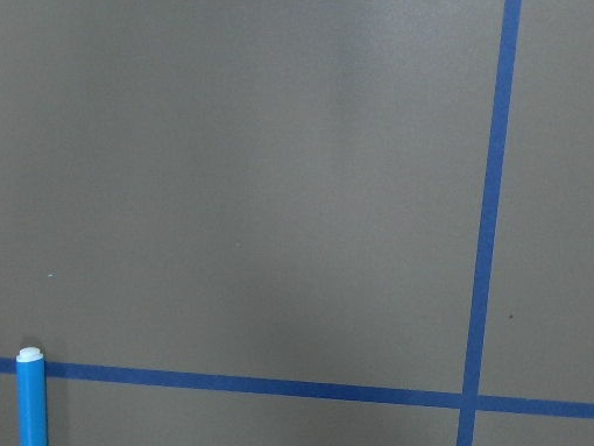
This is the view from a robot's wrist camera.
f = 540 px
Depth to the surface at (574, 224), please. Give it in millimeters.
The depth is 331 mm.
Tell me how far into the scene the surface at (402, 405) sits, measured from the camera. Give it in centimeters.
The surface at (402, 405) sits about 34.1 cm away.
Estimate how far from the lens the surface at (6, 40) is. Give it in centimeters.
It's 33.5 cm away.
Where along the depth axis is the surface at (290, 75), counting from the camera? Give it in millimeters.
It's roughly 331 mm from the lens.
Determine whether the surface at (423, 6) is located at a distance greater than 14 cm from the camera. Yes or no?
Yes.
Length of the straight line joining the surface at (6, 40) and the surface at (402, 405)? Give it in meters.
They're about 0.335 m apart.
